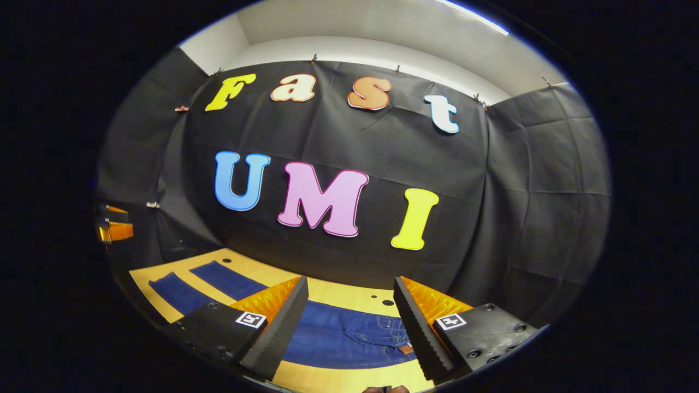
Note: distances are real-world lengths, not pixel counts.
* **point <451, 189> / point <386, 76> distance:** 34.1 inches
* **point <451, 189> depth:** 30.6 inches
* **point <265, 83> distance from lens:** 27.8 inches
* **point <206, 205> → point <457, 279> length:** 60.3 inches
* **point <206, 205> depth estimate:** 29.2 inches
